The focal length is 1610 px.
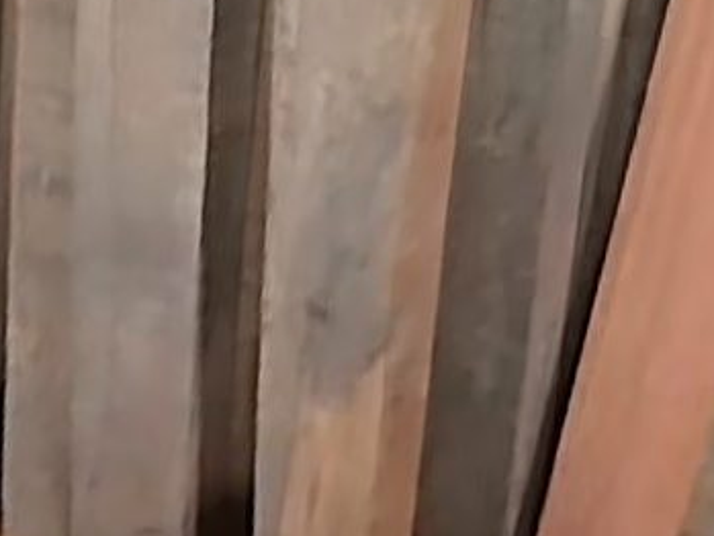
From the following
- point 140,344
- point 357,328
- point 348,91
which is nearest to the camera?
point 348,91

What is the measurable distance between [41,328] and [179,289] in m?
0.149

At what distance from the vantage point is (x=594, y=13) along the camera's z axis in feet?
3.691

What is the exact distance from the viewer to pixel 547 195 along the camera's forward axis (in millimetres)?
1191

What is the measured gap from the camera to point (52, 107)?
1.206m

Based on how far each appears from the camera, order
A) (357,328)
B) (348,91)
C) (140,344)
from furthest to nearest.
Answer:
(140,344), (357,328), (348,91)

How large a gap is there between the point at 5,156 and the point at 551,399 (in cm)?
48.0

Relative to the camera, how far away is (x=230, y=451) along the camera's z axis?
133.6 cm

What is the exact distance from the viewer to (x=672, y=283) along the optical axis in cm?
133.3

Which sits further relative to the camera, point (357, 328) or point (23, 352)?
point (23, 352)

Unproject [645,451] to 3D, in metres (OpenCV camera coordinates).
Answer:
(0.248, 0.157, 1.389)

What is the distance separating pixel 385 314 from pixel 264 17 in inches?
8.91

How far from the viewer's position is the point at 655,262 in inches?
51.76

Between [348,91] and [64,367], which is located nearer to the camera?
[348,91]

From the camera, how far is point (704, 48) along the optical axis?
1226mm

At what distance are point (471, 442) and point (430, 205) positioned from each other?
270 mm

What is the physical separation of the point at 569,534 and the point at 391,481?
0.215 metres

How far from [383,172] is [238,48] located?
0.145m

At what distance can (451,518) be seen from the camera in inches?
52.92

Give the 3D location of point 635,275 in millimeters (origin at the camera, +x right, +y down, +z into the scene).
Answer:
(228, 6, 1317)

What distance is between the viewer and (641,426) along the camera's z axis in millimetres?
1377

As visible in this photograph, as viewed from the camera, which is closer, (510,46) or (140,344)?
(510,46)

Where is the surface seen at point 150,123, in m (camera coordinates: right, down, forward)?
(-0.147, -0.103, 1.151)
